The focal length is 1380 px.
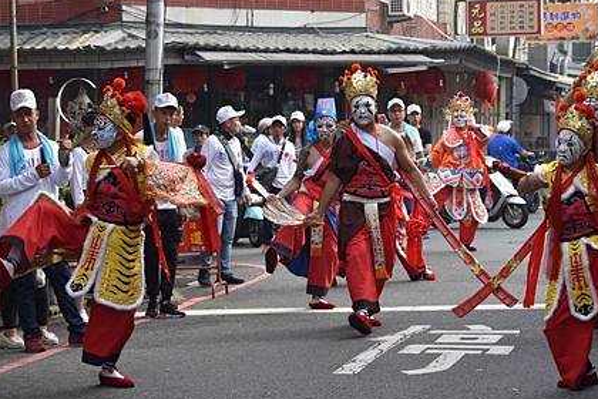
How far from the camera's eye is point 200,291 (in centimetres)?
1406

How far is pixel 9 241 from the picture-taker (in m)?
8.57

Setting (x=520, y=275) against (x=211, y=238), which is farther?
(x=520, y=275)

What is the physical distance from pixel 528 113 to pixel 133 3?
2691cm

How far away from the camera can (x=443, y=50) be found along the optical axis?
25493 mm

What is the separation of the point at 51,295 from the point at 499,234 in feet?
33.6

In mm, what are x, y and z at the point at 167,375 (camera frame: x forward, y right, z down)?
(8969, -855, 1142)

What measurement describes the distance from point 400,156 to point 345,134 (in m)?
0.47

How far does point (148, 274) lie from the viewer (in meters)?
12.0

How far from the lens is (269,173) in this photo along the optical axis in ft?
60.1

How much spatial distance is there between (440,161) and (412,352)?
7.93 m

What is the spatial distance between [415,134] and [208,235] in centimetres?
868

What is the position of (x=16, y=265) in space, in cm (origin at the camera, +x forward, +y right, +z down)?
(861, -175, 41)

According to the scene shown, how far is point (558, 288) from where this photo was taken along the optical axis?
26.8 ft

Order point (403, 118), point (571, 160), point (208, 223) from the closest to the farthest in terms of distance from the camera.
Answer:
1. point (571, 160)
2. point (208, 223)
3. point (403, 118)

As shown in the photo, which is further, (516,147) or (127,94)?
(516,147)

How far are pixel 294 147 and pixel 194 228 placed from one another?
5.09m

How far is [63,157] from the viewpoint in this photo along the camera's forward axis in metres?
9.99

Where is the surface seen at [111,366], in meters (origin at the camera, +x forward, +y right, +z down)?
(8.57, -1.16, 1.04)

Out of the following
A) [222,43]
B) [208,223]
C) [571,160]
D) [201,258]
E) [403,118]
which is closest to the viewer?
[571,160]

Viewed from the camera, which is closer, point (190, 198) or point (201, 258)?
point (190, 198)

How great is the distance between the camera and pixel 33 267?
883 cm

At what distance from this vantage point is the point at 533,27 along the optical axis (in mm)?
33460
